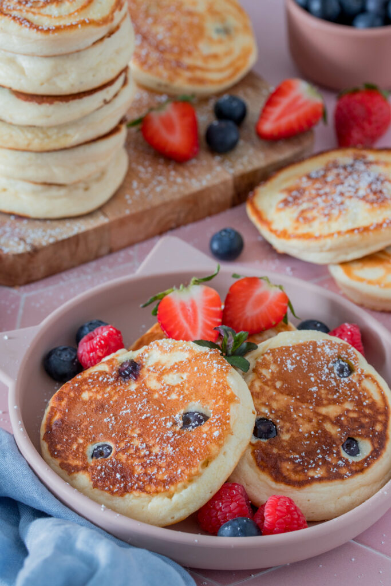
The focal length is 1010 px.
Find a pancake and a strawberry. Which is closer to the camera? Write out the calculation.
Pancake: at (150, 430), depth ≈ 44.6 cm
Strawberry: at (189, 311), depth ≈ 49.2 cm
Comparison: 44.6 < 49.2
Closer to the camera: pancake
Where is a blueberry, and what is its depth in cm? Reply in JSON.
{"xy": [239, 528], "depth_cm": 42.5}
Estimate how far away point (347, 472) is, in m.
0.443
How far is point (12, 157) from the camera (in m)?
0.560
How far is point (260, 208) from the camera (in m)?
0.619
